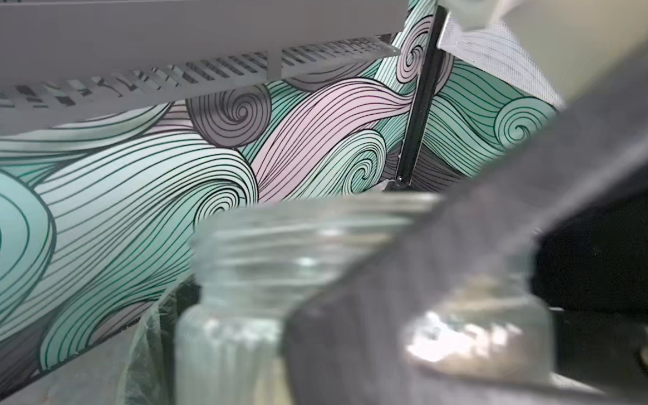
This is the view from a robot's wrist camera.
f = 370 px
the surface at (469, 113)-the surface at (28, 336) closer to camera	surface at (28, 336)
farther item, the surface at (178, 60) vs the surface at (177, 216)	surface at (177, 216)
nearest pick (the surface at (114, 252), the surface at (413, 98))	surface at (114, 252)
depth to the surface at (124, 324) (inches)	22.0
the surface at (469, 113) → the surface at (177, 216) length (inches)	23.1
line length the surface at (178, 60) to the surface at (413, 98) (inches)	24.8
